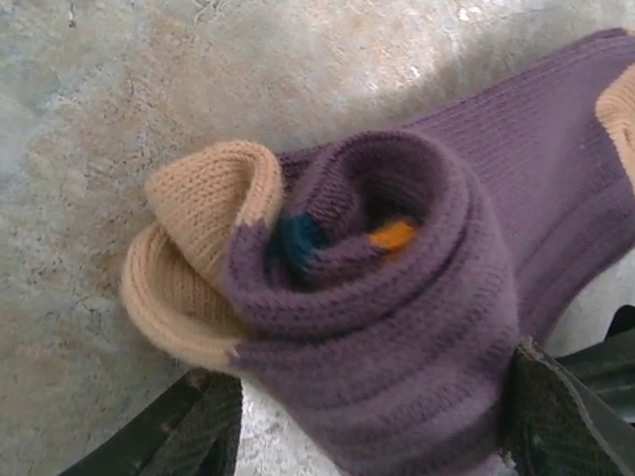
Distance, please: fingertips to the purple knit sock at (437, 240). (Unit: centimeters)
3.0 cm
